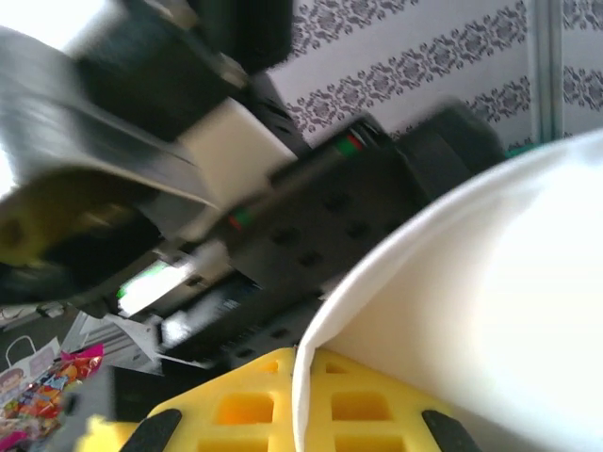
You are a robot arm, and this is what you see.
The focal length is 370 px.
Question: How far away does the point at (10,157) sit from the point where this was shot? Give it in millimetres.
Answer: about 46 mm

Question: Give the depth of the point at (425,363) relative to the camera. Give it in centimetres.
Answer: about 7.4 cm

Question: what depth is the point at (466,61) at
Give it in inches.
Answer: about 27.0 in

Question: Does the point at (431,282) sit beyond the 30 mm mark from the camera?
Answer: yes

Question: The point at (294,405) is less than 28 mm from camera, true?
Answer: no

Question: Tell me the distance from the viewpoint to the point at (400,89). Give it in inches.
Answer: about 27.5 in

